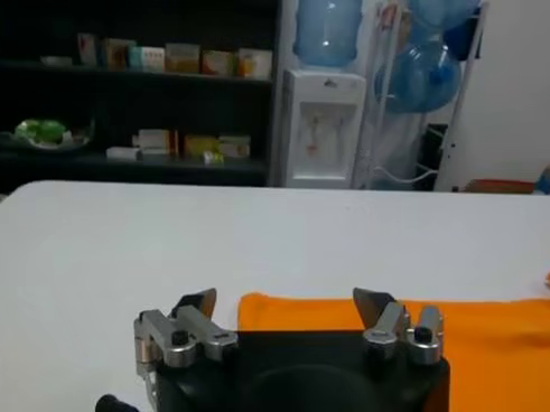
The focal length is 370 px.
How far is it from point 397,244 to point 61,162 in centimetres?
153.5

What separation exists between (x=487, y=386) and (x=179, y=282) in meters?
0.264

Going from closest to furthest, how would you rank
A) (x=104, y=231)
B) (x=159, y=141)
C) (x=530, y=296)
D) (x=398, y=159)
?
(x=530, y=296) → (x=104, y=231) → (x=159, y=141) → (x=398, y=159)

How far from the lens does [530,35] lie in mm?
1782

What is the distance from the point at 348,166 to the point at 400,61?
0.467 metres

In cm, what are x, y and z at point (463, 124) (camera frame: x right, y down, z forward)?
(98.0, -42.3, 194.0)

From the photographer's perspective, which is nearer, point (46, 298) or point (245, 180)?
point (46, 298)

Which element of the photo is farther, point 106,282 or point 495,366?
point 106,282

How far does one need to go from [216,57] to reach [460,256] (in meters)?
1.449

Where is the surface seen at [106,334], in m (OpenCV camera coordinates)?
(-0.131, 0.100, 0.283)

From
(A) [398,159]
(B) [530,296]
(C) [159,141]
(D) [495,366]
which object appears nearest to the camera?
(D) [495,366]

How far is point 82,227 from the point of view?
0.425 metres

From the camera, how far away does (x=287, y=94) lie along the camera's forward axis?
1.526 m

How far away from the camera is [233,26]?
1638mm

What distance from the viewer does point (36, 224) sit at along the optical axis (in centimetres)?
42.5

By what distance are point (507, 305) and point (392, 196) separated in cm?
26.2

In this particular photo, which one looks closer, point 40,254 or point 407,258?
point 40,254

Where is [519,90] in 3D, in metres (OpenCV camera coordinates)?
(1.240, -0.588, 1.891)

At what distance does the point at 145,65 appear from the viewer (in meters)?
1.585

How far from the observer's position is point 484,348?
0.973 feet

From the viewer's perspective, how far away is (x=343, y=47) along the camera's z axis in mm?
1481

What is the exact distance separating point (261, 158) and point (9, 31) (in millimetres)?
1203

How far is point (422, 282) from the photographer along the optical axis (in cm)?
37.8
